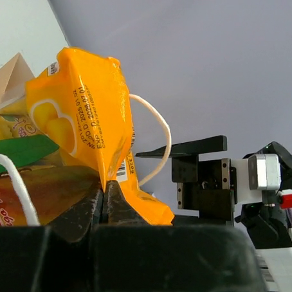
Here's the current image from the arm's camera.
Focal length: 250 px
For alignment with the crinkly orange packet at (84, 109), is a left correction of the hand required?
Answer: yes
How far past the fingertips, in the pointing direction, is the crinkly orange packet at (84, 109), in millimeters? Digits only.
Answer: 23
